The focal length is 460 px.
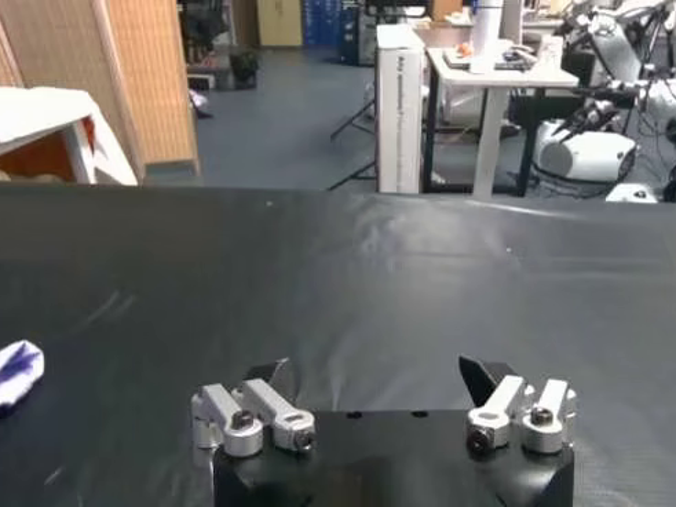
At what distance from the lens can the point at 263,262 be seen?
0.45 metres

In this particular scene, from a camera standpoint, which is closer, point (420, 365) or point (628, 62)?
point (420, 365)

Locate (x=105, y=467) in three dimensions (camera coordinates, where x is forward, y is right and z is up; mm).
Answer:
(270, -138, -127)

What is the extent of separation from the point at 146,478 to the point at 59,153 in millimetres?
1240

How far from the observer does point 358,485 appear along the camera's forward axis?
0.13 meters

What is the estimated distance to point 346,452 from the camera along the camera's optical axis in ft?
0.48

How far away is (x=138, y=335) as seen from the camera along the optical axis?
14.50 inches

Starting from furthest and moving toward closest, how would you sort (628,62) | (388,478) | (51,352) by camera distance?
(628,62) → (51,352) → (388,478)

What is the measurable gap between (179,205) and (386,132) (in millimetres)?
786

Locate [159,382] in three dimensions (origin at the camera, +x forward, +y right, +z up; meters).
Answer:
(0.326, -0.127, -0.092)

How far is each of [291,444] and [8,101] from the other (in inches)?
48.84

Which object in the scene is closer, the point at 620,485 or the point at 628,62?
the point at 620,485

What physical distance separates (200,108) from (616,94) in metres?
3.53

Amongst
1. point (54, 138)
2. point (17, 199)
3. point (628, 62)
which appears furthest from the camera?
point (628, 62)

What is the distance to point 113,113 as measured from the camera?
2.16 m

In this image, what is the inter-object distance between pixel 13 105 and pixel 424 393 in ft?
3.72

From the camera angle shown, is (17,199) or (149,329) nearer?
(149,329)

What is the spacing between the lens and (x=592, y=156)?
95.80 inches

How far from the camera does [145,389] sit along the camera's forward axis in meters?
0.32

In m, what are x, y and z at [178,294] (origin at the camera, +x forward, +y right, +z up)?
(0.414, -0.144, -0.037)

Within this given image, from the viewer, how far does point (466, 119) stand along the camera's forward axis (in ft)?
10.76

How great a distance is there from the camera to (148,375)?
1.087 ft

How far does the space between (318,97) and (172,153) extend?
6.979ft
